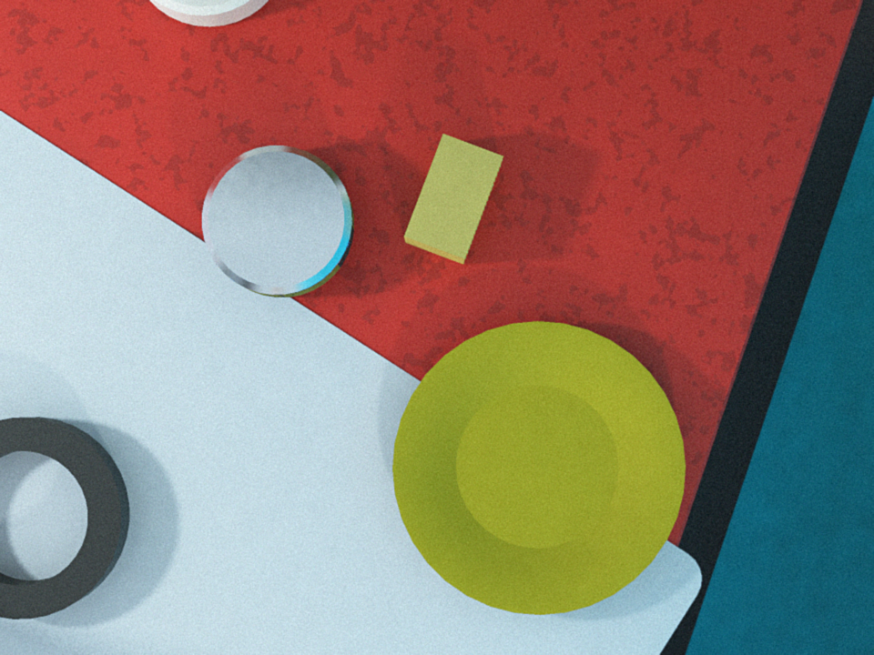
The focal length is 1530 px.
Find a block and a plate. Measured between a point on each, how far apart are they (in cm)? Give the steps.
Block: at (452, 198), depth: about 86.6 cm
Plate: at (539, 468), depth: about 89.0 cm
Gap in the image plane: about 16.2 cm
Depth gap = 89.0 - 86.6 = 2.4 cm
Distance = sqrt(gap in the image plane^2 + depth gap^2) = sqrt(16.2^2 + 2.4^2) = 16.4 cm
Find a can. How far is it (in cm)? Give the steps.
Position in the image: (278, 221)
Edge pixels: (202, 221), (353, 221)
Size in pixels = 353 - 202 = 151 px
Actual size: about 8.5 cm
Distance from the camera = focal length * actual size / size in pixels = 1530 * 8.5 / 151 = 86.1 cm
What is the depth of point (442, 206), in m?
0.87
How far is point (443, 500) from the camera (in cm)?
88.4
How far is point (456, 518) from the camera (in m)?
0.89
